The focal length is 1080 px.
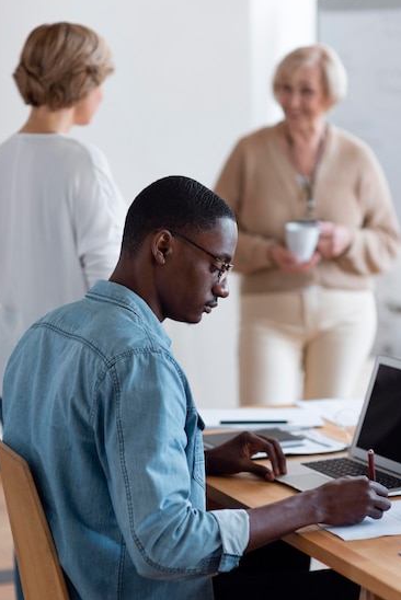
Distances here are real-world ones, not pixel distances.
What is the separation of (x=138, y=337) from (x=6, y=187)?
1182 mm

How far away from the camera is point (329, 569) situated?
182cm

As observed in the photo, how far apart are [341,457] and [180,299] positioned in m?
0.72

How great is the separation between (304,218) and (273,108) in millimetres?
1398

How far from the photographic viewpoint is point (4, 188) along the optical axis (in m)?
2.58

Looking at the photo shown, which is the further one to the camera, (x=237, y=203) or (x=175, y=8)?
(x=175, y=8)

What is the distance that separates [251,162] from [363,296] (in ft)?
1.83

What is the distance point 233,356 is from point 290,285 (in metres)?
1.33

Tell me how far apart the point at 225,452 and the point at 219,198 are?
643 mm

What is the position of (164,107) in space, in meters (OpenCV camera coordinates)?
(-0.15, -0.80, 4.50)

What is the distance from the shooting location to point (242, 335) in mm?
3379

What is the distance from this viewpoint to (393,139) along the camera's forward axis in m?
4.90

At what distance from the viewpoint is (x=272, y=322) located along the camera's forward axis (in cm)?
335

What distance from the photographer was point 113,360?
146 centimetres

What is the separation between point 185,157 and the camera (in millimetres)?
4531

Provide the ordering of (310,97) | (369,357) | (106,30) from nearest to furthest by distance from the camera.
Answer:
(310,97) → (106,30) → (369,357)

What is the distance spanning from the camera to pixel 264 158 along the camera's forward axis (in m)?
3.44

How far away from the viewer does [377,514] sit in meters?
1.68

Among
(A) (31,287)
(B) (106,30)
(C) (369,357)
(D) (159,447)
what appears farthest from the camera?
(C) (369,357)

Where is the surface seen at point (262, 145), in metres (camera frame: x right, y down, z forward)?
(0.20, -0.50, 3.46)

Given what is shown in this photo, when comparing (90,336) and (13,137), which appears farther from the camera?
(13,137)

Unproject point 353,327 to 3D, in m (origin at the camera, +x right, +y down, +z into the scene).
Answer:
(0.48, 0.09, 3.35)

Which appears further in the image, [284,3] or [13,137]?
[284,3]
